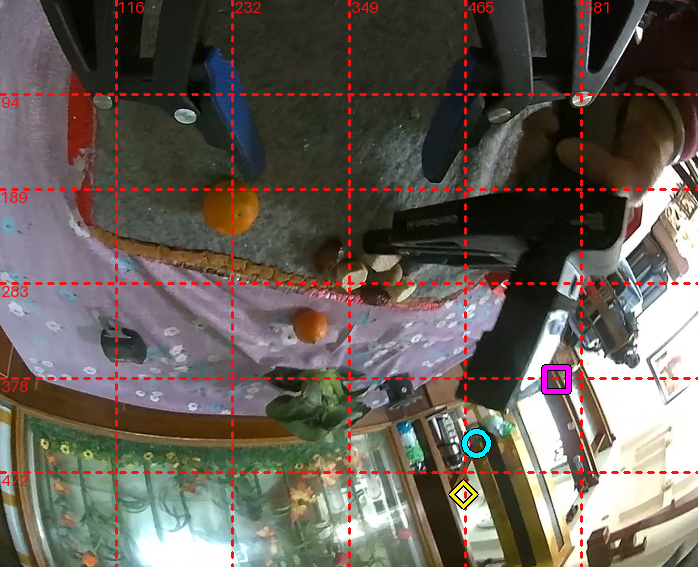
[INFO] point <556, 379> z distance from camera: 299.2 cm
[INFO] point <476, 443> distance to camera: 190.9 cm
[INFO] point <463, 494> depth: 195.8 cm
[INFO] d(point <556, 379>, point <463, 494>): 198.7 cm
